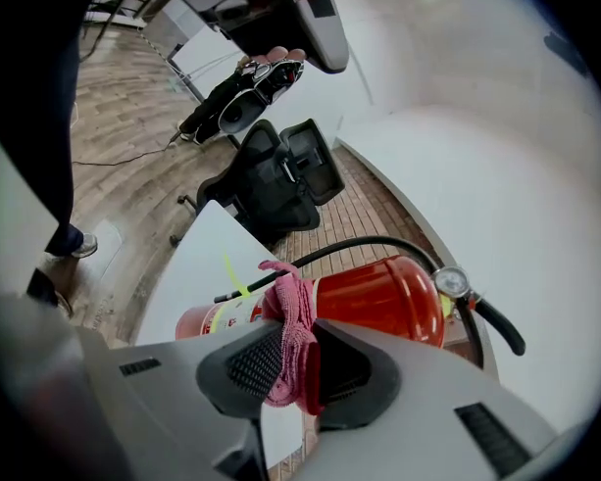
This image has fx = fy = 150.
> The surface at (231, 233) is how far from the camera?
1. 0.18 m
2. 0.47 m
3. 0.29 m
2
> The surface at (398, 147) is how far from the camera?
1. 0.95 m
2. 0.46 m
1
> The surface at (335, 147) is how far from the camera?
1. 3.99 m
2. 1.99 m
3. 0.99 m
2
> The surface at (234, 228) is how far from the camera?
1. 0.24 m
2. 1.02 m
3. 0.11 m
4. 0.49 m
4
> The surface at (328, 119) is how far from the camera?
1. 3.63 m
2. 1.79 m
2
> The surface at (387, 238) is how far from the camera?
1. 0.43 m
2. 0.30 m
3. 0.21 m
3
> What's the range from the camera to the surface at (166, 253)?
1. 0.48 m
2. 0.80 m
2
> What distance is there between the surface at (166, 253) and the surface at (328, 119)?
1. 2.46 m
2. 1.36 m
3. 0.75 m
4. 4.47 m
1
